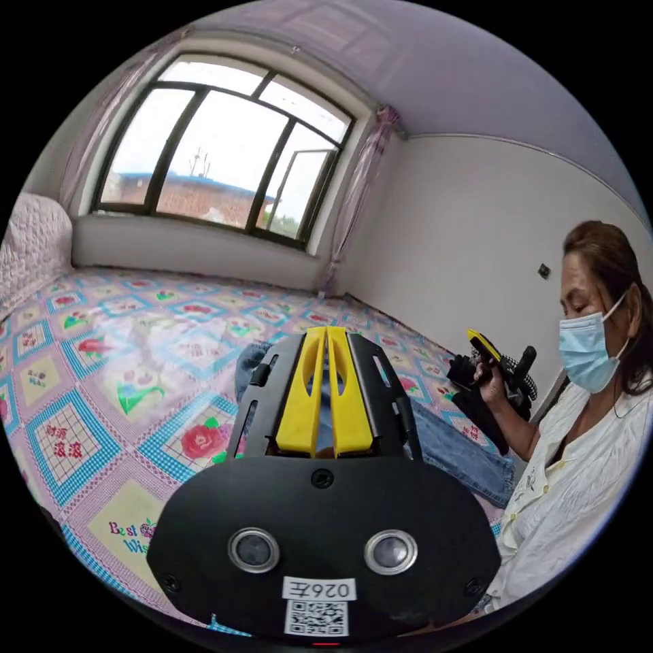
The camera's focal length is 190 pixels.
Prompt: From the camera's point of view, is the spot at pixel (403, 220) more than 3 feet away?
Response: yes

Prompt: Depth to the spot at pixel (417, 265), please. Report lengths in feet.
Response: That's 5.6 feet.

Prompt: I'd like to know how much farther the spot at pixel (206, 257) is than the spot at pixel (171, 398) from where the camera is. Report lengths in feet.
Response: Looks like 3.3 feet.

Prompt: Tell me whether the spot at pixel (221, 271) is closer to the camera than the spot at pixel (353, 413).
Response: no

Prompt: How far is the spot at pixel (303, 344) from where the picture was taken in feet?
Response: The camera is 0.3 feet from the spot at pixel (303, 344).

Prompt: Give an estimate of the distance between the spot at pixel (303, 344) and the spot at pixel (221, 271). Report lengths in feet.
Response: About 5.9 feet.

